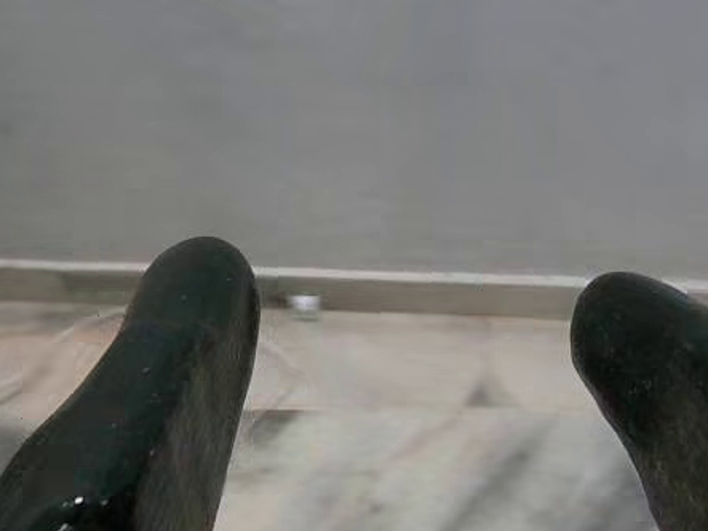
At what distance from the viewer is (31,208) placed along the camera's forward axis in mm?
932

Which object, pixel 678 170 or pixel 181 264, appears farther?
pixel 678 170

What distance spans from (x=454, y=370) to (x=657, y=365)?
96.7 cm

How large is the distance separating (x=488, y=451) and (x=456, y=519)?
11.3 cm

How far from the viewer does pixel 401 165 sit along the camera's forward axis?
876 millimetres

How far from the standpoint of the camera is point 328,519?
0.85 meters

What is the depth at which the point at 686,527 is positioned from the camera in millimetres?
73

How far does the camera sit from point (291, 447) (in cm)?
91.7

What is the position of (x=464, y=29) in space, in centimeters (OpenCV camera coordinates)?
(13.2, -28.0, 76.4)

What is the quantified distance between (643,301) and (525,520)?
864mm

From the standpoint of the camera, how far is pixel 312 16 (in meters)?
0.78

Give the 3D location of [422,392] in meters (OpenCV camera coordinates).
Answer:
(0.106, 0.195, 0.992)

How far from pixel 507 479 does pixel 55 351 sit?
0.69 meters

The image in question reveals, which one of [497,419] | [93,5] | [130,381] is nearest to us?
[130,381]

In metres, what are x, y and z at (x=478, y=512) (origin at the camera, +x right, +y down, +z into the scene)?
(0.168, 0.333, 0.864)

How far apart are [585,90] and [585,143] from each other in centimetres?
7.7

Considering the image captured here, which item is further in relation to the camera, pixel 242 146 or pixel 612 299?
pixel 242 146

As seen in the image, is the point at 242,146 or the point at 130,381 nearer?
the point at 130,381

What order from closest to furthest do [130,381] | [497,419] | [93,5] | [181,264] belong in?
[130,381]
[181,264]
[93,5]
[497,419]

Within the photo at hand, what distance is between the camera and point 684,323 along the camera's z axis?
78mm

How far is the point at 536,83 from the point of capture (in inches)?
31.37

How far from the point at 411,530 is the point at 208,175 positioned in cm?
54.4

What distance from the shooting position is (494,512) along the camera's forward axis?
34.03 inches
